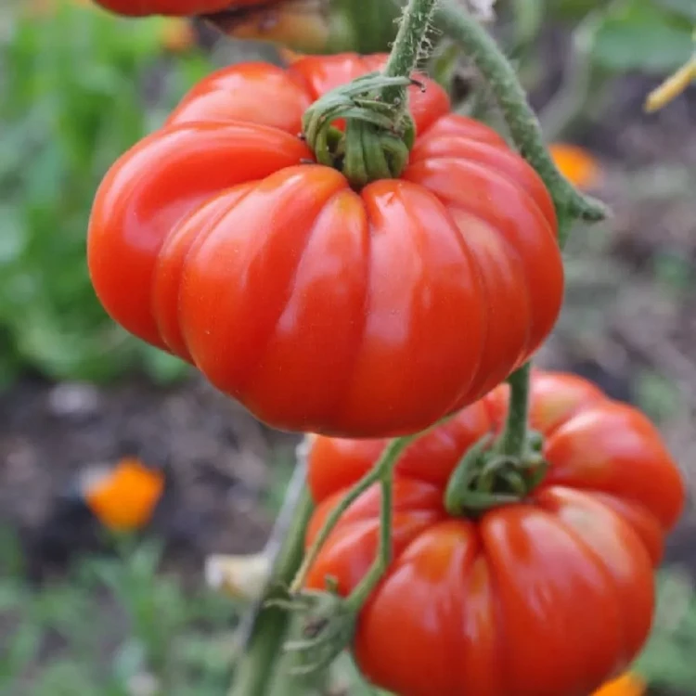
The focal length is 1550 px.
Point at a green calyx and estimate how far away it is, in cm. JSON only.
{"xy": [362, 131], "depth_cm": 32.4}
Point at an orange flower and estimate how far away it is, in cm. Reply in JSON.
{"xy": [124, 495], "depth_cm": 76.1}
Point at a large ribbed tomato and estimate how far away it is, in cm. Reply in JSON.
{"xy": [326, 255], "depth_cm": 31.1}
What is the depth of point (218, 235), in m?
0.31
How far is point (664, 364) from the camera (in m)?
0.99
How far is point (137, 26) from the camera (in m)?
1.07
